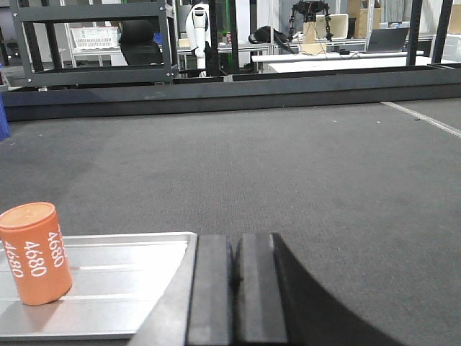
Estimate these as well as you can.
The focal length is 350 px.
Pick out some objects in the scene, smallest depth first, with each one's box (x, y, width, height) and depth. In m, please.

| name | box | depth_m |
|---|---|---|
| silver metal tray | [0, 233, 197, 108] | 0.346 |
| blue plastic object | [0, 64, 11, 77] | 0.826 |

